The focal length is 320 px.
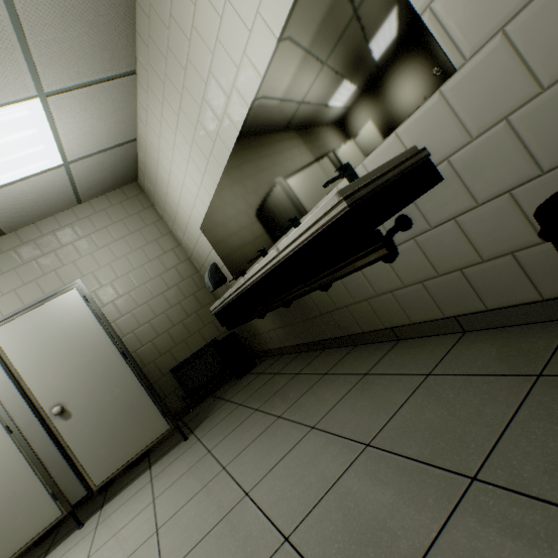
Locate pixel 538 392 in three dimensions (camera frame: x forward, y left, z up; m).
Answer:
(1.16, -0.89, -0.39)

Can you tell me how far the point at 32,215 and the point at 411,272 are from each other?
454cm

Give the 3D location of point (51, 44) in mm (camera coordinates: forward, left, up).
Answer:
(2443, 1748, 1791)

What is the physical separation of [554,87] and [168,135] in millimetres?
3172

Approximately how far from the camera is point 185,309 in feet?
15.4

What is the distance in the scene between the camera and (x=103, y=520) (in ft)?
8.27

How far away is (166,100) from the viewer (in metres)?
3.02

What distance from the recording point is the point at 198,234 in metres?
4.17

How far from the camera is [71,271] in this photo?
166 inches

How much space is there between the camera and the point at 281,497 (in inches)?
56.8

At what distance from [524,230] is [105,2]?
3.17 meters

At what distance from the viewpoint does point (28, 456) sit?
2648 millimetres

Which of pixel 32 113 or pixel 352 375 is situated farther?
pixel 32 113

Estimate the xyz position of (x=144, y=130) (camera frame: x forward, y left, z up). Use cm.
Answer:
(375, 158, 173)

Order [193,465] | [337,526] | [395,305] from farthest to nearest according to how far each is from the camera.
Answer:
[193,465]
[395,305]
[337,526]

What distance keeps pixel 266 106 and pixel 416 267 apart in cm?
137

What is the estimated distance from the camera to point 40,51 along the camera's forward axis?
243 cm

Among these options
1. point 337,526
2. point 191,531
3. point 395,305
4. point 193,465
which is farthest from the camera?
point 193,465

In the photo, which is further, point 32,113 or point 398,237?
point 32,113

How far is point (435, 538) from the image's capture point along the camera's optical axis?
89cm

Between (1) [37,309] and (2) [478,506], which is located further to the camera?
(1) [37,309]

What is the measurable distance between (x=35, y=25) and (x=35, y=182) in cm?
180

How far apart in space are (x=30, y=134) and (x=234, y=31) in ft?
7.60
